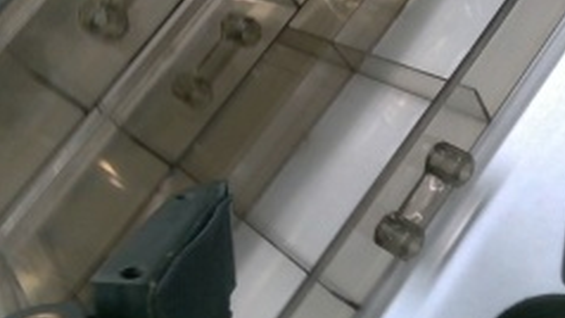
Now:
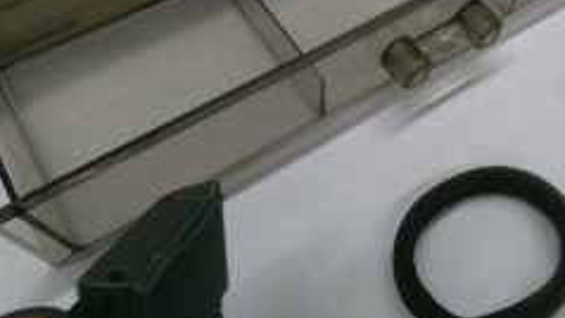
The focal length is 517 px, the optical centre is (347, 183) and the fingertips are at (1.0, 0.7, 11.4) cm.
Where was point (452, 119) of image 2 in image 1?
[473, 258]
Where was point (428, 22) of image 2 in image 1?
[404, 187]
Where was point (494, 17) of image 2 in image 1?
[460, 152]
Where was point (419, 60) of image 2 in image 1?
[404, 232]
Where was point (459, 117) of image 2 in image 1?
[478, 253]
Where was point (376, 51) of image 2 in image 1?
[370, 236]
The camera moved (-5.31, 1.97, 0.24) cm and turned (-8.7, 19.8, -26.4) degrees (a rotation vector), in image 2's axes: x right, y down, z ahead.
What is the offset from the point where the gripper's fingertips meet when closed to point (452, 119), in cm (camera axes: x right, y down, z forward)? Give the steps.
Same point in image 1: (473, 258)
Lens distortion: small
Corrected for the turn = (473, 258) rotated by (8.7, -19.8, 26.4) degrees = (270, 187)
Shift in x = 270 - 452 = -182 px
Pixels from centre = 270 - 347 = -77 px
Depth = (focal length * move right - pixels from centre * move ahead) / shift = (517 * (-5.31) - (-77) * 0.24) / (-182) = (-2745.27 - (-18.48)) / (-182) = -2726.79 / (-182) = 15.0 cm
Right of the camera = (x - centre x) * depth / focal length = (452 - 347) * 15.0 / 517 = 3.0 cm
Down from the camera = (y - centre y) * depth / focal length = (119 - 183) * 15.0 / 517 = -1.9 cm
Offset = (right, down, depth) - fingertips = (3.0, -1.9, 15.0) - (1.0, 0.7, 11.4) = (2.0, -2.6, 3.6) cm
Between the fingers? no
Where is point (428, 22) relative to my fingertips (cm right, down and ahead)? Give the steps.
Same point in image 1: (404, 187)
Lens distortion: small
Corrected for the turn = (404, 187) rotated by (8.7, -19.8, 26.4) degrees = (239, 93)
Shift in x = 239 - 428 = -189 px
Pixels from centre = 239 - 347 = -108 px
Depth = (focal length * move right - pixels from centre * move ahead) / shift = (517 * (-5.31) - (-108) * 0.24) / (-189) = (-2745.27 - (-25.92)) / (-189) = -2719.35 / (-189) = 14.4 cm
Right of the camera = (x - centre x) * depth / focal length = (428 - 347) * 14.4 / 517 = 2.3 cm
Down from the camera = (y - centre y) * depth / focal length = (22 - 183) * 14.4 / 517 = -4.5 cm
Offset = (right, down, depth) - fingertips = (2.3, -4.5, 14.4) - (1.0, 0.7, 11.4) = (1.3, -5.2, 3.0) cm
Between the fingers? no
